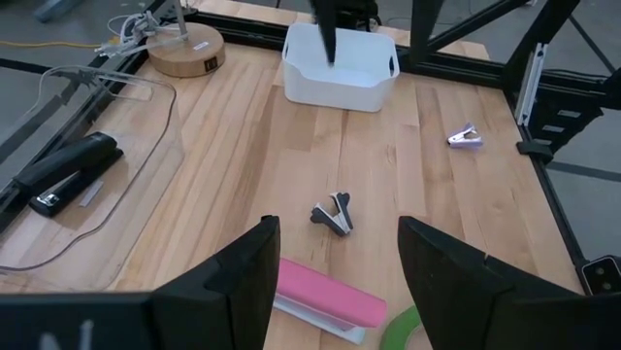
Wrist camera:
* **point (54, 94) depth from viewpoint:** 46 centimetres
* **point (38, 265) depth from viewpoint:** 35 centimetres
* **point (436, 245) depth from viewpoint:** 8 centimetres
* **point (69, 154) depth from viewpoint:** 39 centimetres
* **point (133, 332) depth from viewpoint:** 4 centimetres
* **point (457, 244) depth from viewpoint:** 8 centimetres
